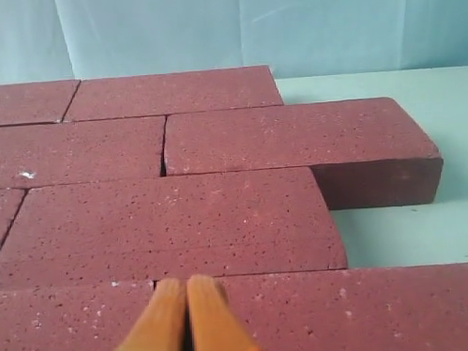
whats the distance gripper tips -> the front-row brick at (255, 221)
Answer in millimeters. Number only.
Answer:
220
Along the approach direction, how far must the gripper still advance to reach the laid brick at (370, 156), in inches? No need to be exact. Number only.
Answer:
11
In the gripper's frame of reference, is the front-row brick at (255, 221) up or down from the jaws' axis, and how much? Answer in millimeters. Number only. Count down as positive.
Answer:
68
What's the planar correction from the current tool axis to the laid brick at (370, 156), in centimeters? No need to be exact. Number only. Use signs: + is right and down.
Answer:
[16, 4]
